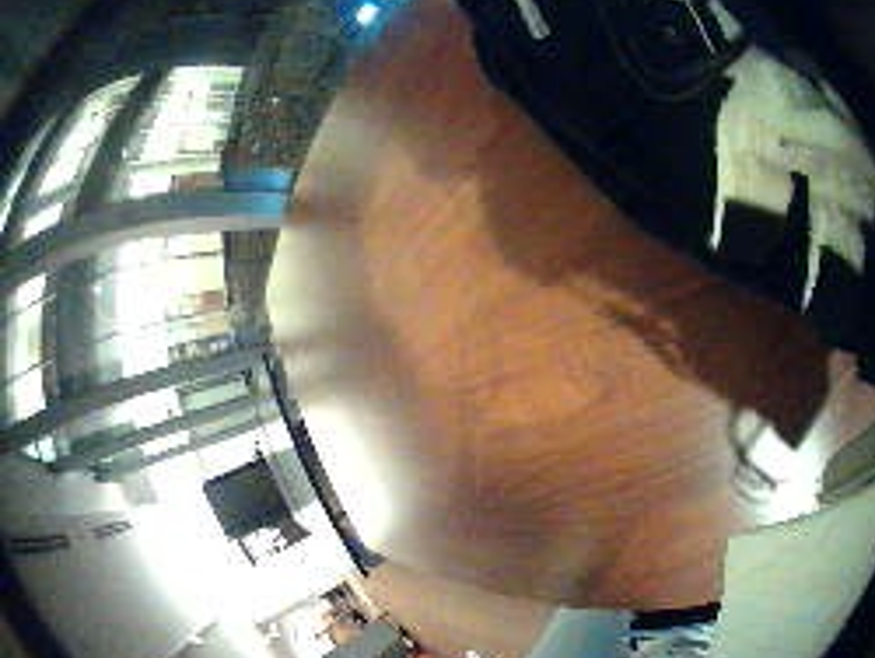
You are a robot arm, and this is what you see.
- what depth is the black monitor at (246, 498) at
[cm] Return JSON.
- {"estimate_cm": 344.7}
